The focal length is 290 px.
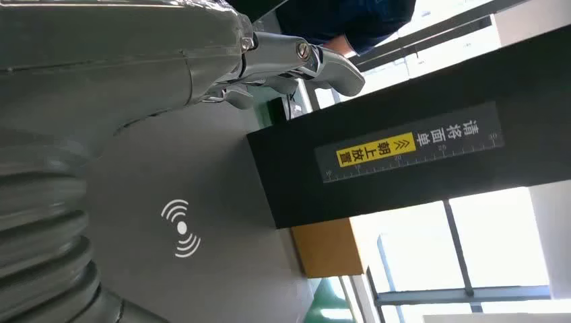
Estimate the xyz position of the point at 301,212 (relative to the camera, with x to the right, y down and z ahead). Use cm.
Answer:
(2.1, 7.2, 42.7)

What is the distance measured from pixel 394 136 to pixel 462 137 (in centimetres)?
7.4

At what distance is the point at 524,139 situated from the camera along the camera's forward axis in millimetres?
310

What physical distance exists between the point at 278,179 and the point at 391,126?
174 millimetres

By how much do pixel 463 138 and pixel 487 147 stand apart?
26 mm

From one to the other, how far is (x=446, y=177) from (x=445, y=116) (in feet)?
0.240

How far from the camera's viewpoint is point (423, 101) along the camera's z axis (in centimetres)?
33.4

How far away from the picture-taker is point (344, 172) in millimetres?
387

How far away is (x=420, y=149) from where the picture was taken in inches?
13.67

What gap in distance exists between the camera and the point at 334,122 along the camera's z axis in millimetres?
376

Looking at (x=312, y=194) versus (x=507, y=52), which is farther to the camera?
(x=312, y=194)

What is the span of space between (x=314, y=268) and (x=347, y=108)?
28.9 centimetres

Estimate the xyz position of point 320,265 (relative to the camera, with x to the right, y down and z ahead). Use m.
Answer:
(0.059, 0.175, 0.499)

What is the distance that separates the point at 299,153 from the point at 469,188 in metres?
0.212

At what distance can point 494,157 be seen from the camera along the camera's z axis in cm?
32.4

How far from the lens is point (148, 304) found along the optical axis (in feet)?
0.773

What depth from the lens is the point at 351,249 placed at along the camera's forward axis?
0.471 m

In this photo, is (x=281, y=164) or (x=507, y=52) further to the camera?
(x=281, y=164)

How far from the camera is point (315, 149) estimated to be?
39.5 centimetres

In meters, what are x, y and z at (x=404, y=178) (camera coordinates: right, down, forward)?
(0.147, 0.018, 0.362)
